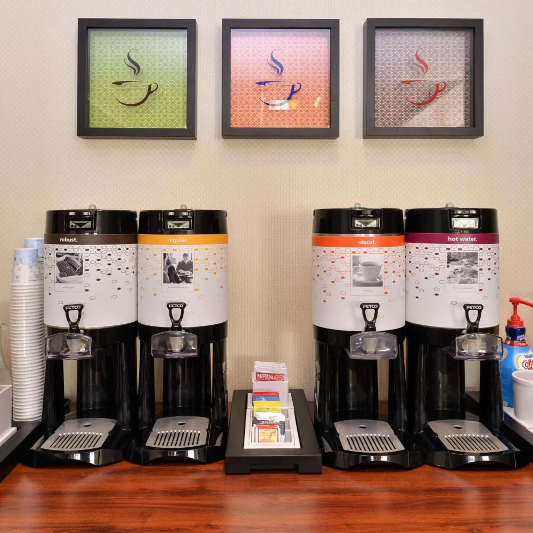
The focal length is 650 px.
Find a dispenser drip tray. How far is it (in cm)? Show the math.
Location: (466, 436)
Edge pixels: (429, 426), (507, 448)
Apparent size = sqrt((507 - 429)^2 + (448 - 426)^2) = 81 px
True size ≈ 18.5 cm
Depth = focal length * true size / apparent size = 650 * 18.5 / 81 = 148.5 cm
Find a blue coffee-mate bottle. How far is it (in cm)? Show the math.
Location: (516, 352)
Edge pixels: (508, 407), (522, 300)
Apparent size = sqrt((522 - 508)^2 + (407 - 300)^2) = 108 px
True size ≈ 27.3 cm
Depth = focal length * true size / apparent size = 650 * 27.3 / 108 = 164.3 cm
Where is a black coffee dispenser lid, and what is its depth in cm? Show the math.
Location: (357, 220)
Edge pixels: (313, 221), (403, 220)
Apparent size = sqrt((403 - 313)^2 + (221 - 220)^2) = 90 px
True size ≈ 20.4 cm
Depth = focal length * true size / apparent size = 650 * 20.4 / 90 = 147.3 cm
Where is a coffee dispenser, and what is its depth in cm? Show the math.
Location: (360, 336)
Edge pixels: (355, 206), (365, 463)
Apparent size = sqrt((365 - 355)^2 + (463 - 206)^2) = 257 px
True size ≈ 58.2 cm
Depth = focal length * true size / apparent size = 650 * 58.2 / 257 = 147.2 cm
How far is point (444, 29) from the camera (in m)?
1.792
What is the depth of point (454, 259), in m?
1.455
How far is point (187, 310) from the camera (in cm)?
147.7
